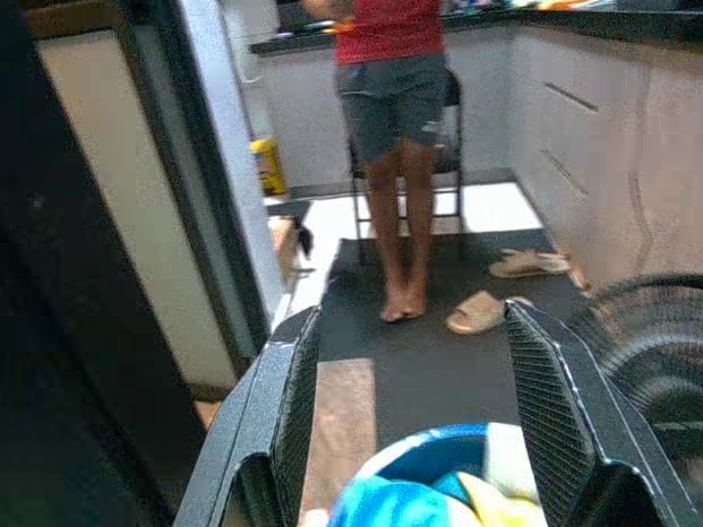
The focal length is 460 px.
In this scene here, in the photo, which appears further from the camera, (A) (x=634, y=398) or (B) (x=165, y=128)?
(B) (x=165, y=128)

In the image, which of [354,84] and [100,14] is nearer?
[100,14]

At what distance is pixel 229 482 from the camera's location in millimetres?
66

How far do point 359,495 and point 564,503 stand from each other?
390 millimetres

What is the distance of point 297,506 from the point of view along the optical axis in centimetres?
8.4

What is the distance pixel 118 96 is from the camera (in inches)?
34.61

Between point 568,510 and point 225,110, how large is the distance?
117.6 centimetres

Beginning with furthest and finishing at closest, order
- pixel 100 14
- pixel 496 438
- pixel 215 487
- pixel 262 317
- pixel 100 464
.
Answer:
pixel 262 317
pixel 100 14
pixel 496 438
pixel 100 464
pixel 215 487

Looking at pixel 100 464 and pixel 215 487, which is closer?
pixel 215 487

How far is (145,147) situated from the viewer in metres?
0.92

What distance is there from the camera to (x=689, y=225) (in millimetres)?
889

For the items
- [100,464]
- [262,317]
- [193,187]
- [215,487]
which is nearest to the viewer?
[215,487]

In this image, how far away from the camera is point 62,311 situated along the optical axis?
307mm

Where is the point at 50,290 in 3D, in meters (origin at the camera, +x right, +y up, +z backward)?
(-0.192, -0.017, -0.299)

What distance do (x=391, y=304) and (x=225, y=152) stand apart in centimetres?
68.2

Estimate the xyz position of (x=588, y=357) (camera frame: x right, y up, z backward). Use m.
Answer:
(0.041, -0.017, -0.081)

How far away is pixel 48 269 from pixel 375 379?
102.2cm

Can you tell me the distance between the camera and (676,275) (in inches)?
19.98

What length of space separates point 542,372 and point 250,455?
2.12 inches

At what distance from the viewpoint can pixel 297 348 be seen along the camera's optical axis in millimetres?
86

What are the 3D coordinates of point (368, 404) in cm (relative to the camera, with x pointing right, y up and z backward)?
(4.3, -35.4, -116.8)

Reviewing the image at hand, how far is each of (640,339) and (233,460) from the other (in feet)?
1.87

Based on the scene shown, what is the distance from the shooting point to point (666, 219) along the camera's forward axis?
966mm
